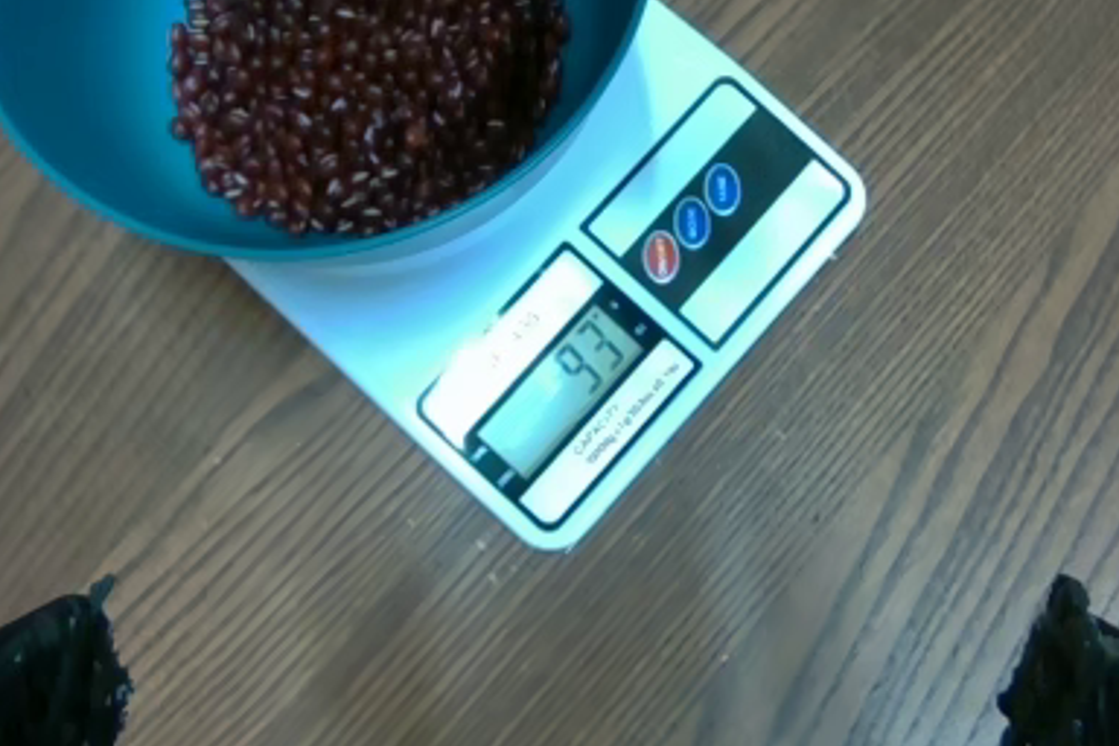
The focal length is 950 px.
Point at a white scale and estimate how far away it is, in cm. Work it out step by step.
Position in the image: (537, 333)
Edge pixels: (391, 418), (729, 60)
Span in pixels = sqrt((729 - 391)^2 + (418 - 60)^2) = 492 px
Physical span ≈ 15.1 cm
Depth = focal length * physical span / span in pixels = 950 * 15.1 / 492 = 29.2 cm
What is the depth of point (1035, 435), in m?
0.293
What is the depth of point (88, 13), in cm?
25.8
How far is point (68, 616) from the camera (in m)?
0.088
